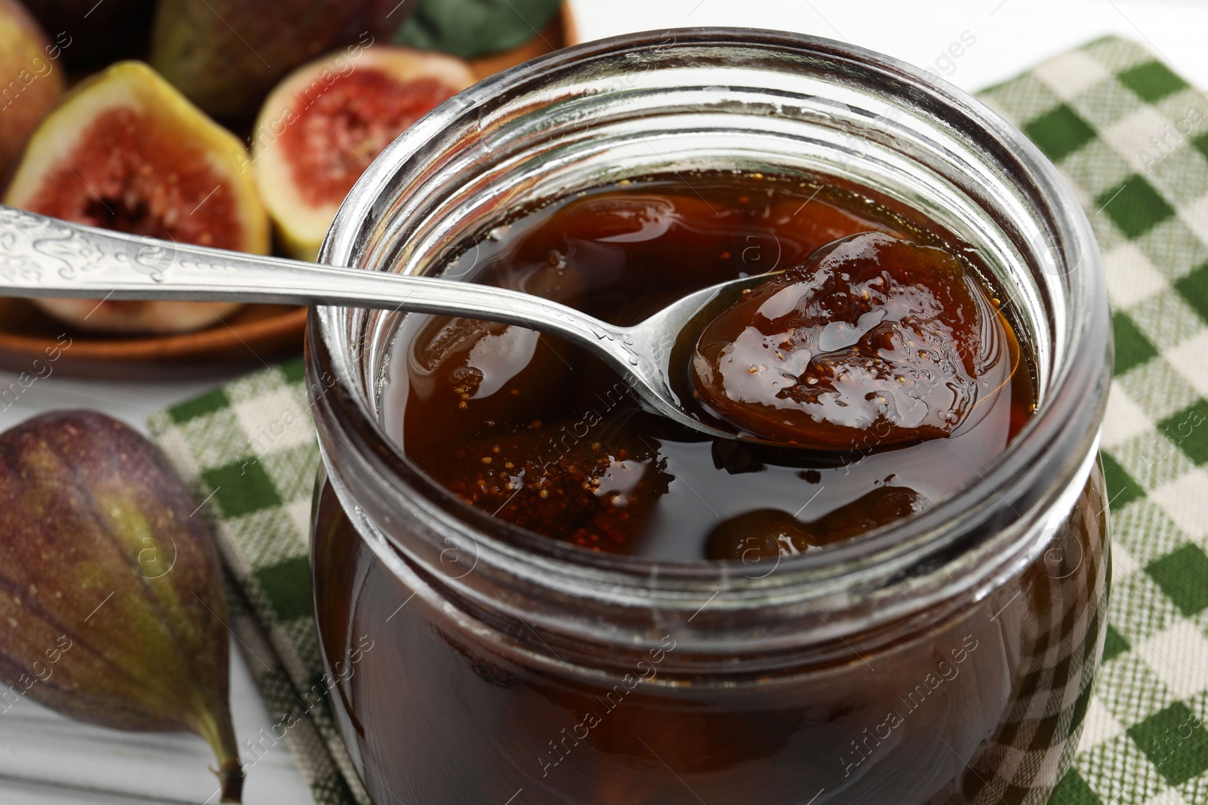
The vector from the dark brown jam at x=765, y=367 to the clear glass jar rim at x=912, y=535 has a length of 3.7 centimetres.
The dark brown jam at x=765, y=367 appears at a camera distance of 20.7 centimetres.
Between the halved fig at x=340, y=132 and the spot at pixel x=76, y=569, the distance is 13.6 centimetres.
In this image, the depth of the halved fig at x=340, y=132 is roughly 37.4 centimetres.
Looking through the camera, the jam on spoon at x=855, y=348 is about 20.8 centimetres away.
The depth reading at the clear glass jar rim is 17.6 centimetres.
